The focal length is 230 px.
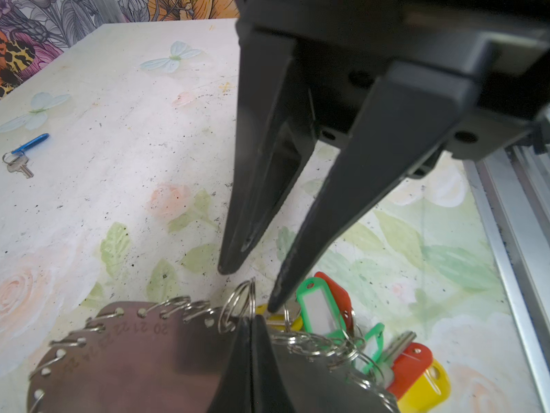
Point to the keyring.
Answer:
(144,357)

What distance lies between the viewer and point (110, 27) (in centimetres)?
51.9

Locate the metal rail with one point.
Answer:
(537, 250)

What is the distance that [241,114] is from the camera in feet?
0.24

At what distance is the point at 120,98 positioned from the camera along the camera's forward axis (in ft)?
1.13

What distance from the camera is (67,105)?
0.34 m

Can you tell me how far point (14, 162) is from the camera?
276 mm

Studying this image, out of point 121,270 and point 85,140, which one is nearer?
point 121,270

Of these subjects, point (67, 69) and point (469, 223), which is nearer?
point (469, 223)

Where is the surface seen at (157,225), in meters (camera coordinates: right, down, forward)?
(-0.116, 0.017, 0.217)

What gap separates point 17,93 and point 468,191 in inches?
27.25

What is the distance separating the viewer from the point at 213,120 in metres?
0.30

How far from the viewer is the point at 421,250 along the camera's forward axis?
198 millimetres

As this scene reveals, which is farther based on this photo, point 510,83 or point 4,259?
point 4,259

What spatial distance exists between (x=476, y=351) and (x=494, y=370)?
0.01m

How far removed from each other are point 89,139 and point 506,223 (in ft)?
1.52

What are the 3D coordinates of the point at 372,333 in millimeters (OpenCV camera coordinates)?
(62, 78, 162)

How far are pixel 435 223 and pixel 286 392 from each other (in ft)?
0.65

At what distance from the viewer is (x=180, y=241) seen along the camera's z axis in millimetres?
207
